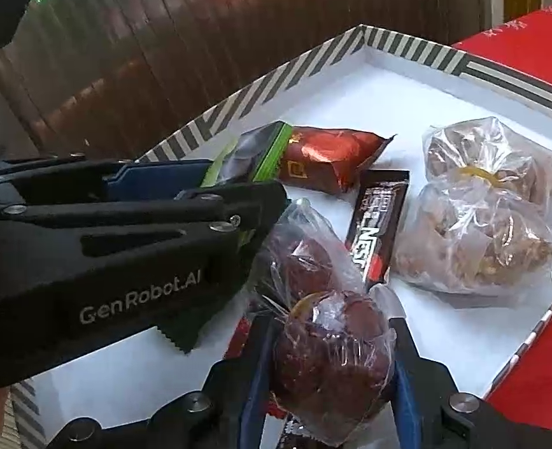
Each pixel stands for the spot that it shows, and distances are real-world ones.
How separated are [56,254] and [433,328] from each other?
137 mm

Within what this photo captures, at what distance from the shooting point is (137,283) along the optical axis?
0.08m

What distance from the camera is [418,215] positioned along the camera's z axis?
15.4 centimetres

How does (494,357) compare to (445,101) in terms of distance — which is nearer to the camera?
(494,357)

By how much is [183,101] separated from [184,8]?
0.369 ft

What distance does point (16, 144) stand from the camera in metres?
0.37

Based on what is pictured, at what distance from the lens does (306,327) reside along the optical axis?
0.335 feet

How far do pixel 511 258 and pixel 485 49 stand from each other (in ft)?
0.80

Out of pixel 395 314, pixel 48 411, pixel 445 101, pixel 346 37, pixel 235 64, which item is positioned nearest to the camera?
pixel 395 314

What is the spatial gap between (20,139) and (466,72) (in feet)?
1.44

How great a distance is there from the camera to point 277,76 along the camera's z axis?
10.34 inches

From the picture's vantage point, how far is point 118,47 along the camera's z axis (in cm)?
37.3

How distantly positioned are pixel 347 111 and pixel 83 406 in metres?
0.25

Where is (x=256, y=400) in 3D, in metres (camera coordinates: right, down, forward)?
(-0.005, 0.040, 0.083)

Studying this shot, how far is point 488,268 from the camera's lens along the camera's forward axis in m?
0.13

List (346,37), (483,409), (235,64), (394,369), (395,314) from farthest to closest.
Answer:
(235,64), (346,37), (395,314), (394,369), (483,409)

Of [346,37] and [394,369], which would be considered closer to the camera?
[394,369]

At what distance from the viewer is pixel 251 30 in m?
0.43

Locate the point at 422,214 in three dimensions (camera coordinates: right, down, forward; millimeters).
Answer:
(59, -4, 152)

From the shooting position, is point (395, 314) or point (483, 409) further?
point (395, 314)

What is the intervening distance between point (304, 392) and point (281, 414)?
2.21 inches

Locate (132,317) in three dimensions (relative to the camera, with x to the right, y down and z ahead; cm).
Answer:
(-3.1, 1.9, 7.8)

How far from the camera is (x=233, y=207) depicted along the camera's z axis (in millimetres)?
130
